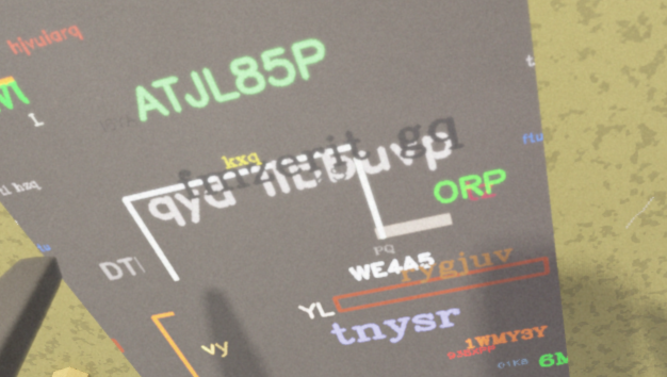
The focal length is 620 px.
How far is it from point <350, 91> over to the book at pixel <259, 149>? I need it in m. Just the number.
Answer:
0.023
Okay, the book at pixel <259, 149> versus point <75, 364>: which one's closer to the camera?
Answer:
book at pixel <259, 149>
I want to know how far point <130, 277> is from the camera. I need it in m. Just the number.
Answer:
0.154
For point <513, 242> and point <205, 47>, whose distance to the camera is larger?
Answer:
point <513, 242>
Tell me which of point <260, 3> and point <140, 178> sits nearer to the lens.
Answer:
point <260, 3>
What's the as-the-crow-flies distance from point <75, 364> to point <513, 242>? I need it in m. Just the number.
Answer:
0.172
